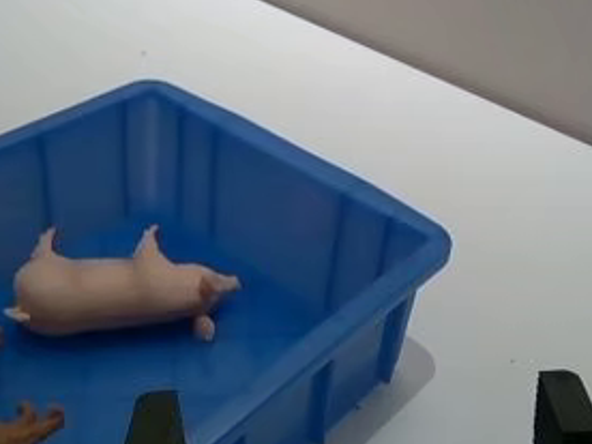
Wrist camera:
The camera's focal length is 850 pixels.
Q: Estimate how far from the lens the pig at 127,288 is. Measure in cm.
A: 36.2 cm
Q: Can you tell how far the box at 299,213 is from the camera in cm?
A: 38.2 cm
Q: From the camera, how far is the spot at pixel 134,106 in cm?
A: 40.6 cm
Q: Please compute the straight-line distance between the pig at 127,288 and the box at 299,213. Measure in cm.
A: 8.2 cm
